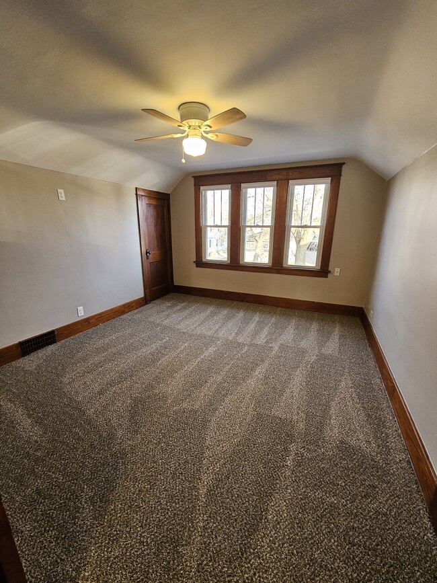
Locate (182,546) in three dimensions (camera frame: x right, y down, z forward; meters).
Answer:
(-0.17, 1.20, 1.12)

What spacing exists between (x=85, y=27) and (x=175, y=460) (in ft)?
8.03

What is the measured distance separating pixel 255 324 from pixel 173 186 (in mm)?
3079

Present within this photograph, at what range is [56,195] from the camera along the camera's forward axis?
2922 millimetres

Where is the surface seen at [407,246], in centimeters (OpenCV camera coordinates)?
(173, -41, 218)

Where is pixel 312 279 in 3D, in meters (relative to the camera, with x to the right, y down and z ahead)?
(1.60, -0.20, 4.05)

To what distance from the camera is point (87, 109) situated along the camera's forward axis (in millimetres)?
1999

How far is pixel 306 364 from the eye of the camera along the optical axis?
2.60 m

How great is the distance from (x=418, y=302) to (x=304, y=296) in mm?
2345

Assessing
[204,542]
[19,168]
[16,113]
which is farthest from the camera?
[19,168]

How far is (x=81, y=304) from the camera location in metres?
3.36

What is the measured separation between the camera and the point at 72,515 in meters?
1.24

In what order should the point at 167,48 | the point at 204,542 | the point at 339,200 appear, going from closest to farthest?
1. the point at 204,542
2. the point at 167,48
3. the point at 339,200

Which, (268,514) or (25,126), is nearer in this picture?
(268,514)

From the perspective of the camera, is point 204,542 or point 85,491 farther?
point 85,491

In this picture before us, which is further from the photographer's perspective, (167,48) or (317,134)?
(317,134)

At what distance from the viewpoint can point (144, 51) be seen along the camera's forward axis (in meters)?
1.36

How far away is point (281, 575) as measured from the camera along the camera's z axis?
103 cm

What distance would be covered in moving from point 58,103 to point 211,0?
1.51 metres

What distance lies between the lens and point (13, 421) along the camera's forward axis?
1.83 metres

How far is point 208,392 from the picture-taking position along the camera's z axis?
2.15 metres

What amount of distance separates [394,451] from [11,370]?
3445 mm

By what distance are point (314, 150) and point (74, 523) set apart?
413 centimetres
